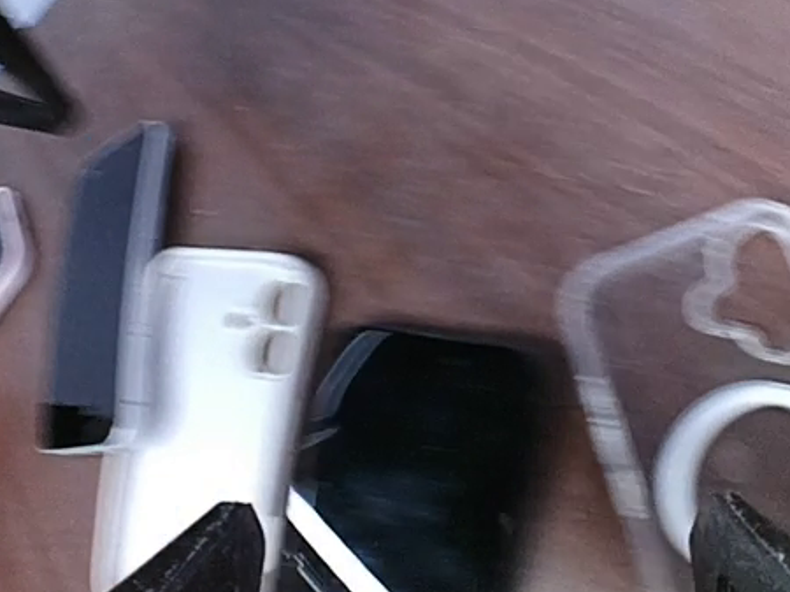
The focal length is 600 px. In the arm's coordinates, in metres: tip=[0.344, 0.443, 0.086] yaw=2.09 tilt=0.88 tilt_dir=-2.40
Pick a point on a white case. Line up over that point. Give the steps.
White case: pixel (229, 331)
Where the gripper would land: (540, 515)
Offset right in the image: about -0.110 m
Offset up in the image: about 0.062 m
Image right, in the arm's axes = (cos(yaw), sin(yaw)) = (cos(2.09), sin(2.09)) = (-0.496, 0.868)
Image up, in the arm's axes = (-sin(yaw), cos(yaw)) = (-0.868, -0.496)
Move = offset right * image right + offset up * image up = -0.110 * (-0.496, 0.868) + 0.062 * (-0.868, -0.496) = (0.001, -0.126) m
New position = tip + move = (0.344, 0.443) + (0.001, -0.126) = (0.345, 0.317) m
Distance to move = sqrt(0.001^2 + (-0.126)^2) = 0.126 m
Lined up before moving (within 0.02 m)? 0.126 >= 0.02, so no
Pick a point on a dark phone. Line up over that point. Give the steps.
Dark phone: pixel (427, 418)
Where the gripper would land: (540, 515)
Offset right in the image: about -0.032 m
Offset up in the image: about 0.030 m
Image right, in the arm's axes = (cos(yaw), sin(yaw)) = (cos(2.09), sin(2.09)) = (-0.496, 0.868)
Image up, in the arm's axes = (-sin(yaw), cos(yaw)) = (-0.868, -0.496)
Move = offset right * image right + offset up * image up = -0.032 * (-0.496, 0.868) + 0.030 * (-0.868, -0.496) = (-0.010, -0.043) m
New position = tip + move = (0.344, 0.443) + (-0.010, -0.043) = (0.334, 0.400) m
Distance to move = sqrt((-0.010)^2 + (-0.043)^2) = 0.044 m
Lined up before moving (within 0.02 m)? 0.044 >= 0.02, so no
